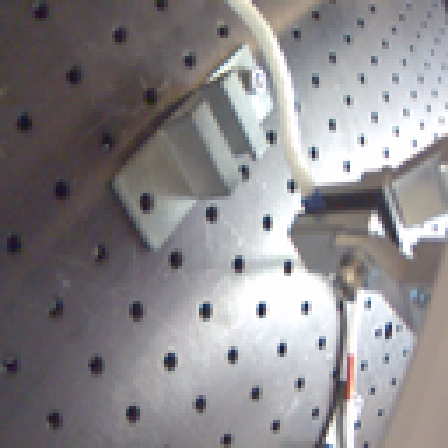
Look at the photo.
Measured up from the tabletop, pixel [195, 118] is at 28 millimeters.
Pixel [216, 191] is 20 millimeters above the tabletop.
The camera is 143 millimeters above the tabletop.
